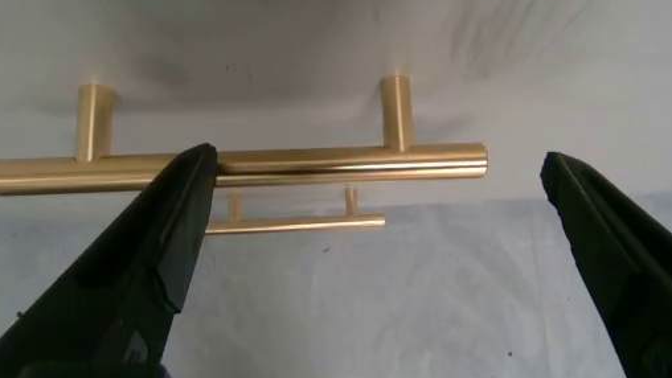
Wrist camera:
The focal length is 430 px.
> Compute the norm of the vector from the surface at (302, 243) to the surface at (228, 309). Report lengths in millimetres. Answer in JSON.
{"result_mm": 120}
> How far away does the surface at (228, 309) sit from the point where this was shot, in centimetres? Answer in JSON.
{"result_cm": 54}
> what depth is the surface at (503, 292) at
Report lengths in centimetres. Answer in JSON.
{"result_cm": 54}
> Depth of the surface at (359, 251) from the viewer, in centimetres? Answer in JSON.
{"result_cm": 55}
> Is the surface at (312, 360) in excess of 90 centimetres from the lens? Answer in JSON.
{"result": false}
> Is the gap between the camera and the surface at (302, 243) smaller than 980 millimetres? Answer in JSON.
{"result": true}
